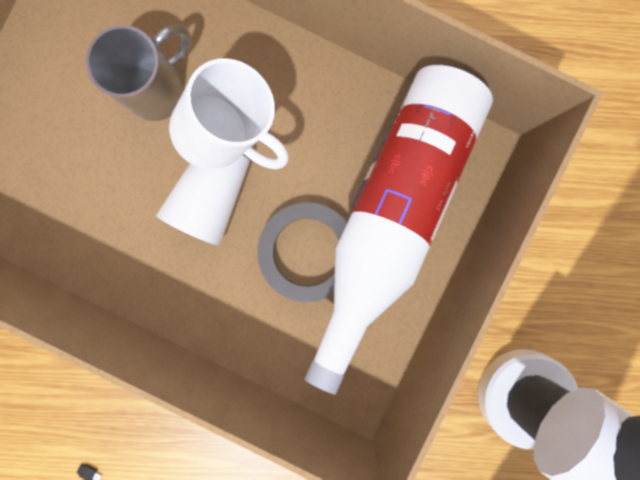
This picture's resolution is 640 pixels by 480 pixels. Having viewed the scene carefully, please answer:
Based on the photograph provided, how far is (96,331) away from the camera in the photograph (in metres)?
0.532

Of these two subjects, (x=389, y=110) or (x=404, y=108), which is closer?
(x=404, y=108)

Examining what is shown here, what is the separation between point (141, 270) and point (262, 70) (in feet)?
0.881

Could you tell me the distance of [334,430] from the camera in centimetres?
58.6

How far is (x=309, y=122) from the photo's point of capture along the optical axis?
0.618 metres

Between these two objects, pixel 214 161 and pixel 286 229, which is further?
pixel 286 229

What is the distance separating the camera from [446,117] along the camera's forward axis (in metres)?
0.466

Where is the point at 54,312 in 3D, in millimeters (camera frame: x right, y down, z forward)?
(-260, 71, 527)

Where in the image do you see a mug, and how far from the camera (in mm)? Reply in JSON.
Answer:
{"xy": [226, 115], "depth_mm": 554}

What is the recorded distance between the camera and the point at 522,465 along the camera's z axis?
0.618 m

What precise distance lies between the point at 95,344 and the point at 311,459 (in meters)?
0.224

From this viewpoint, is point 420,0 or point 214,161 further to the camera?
point 420,0

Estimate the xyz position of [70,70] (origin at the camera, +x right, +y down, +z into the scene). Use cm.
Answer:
(-28.7, -19.5, 61.8)

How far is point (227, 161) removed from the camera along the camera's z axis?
1.713ft

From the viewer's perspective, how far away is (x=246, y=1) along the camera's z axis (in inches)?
24.36

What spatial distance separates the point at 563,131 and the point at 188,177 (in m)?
0.364

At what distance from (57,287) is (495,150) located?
1.714 feet

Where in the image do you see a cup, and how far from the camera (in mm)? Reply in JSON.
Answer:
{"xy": [204, 200], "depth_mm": 549}

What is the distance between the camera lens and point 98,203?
0.617 metres
